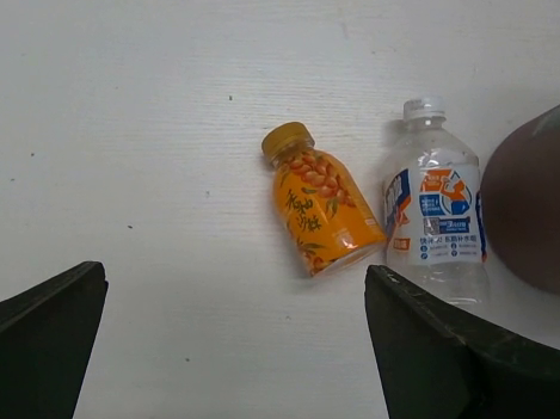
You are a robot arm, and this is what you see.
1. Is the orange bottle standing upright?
No, it's lying down.
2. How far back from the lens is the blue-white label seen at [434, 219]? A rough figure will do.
Close to 342 mm.
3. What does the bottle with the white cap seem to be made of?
It seems to be made of clear plastic.
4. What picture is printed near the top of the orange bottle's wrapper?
A cluster of reddish-orange berries
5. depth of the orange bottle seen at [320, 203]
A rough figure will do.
Approximately 334 mm.
